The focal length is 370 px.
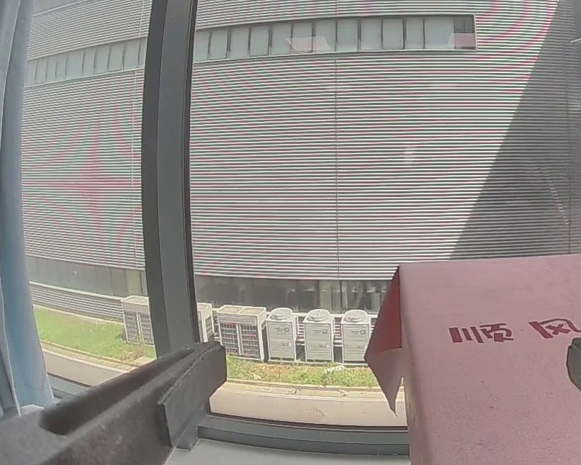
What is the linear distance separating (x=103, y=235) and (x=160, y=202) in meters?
0.305

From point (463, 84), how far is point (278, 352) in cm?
97.6

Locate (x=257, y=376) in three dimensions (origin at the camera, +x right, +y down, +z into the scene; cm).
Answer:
(-11.4, 45.5, 118.0)

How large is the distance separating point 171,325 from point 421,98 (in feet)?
3.178

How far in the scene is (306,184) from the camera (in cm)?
106.4

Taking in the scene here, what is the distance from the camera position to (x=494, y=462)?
0.182m

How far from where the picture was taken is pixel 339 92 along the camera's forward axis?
100.3cm

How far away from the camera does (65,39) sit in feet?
3.720

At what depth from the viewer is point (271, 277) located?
44.34 inches

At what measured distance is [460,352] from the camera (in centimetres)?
32.6

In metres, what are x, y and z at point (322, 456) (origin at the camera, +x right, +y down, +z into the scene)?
(0.062, 0.608, 0.953)

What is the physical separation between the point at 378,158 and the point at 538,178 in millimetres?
488

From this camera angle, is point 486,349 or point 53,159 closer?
point 486,349

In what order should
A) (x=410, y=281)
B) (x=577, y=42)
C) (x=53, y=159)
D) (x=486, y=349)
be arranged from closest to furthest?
1. (x=486, y=349)
2. (x=410, y=281)
3. (x=577, y=42)
4. (x=53, y=159)

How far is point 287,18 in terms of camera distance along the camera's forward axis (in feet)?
3.295

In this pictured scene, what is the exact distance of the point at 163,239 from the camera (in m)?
1.056

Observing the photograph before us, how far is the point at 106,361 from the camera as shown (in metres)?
1.274

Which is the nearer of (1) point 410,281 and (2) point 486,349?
(2) point 486,349

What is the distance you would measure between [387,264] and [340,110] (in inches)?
18.23

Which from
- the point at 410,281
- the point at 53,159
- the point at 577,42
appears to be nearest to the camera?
the point at 410,281

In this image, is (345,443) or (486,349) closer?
(486,349)

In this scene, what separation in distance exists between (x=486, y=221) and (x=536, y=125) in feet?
1.077

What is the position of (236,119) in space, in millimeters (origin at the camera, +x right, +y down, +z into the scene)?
(-168, -327, 1080)
